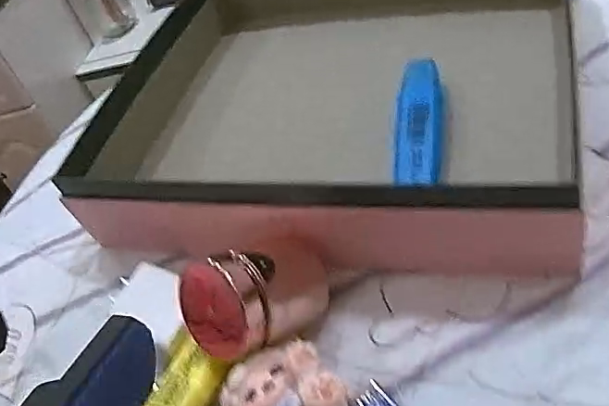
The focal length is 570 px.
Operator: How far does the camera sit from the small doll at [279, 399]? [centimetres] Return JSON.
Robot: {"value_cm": 20.1}
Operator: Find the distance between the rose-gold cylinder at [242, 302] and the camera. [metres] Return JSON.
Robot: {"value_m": 0.214}
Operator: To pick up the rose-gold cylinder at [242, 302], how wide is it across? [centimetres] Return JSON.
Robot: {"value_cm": 4.1}
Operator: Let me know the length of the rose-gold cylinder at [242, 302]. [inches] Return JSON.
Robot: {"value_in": 2.6}
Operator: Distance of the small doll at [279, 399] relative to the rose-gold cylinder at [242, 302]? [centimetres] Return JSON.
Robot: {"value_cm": 4.0}
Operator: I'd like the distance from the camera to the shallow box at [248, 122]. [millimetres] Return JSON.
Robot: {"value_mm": 370}
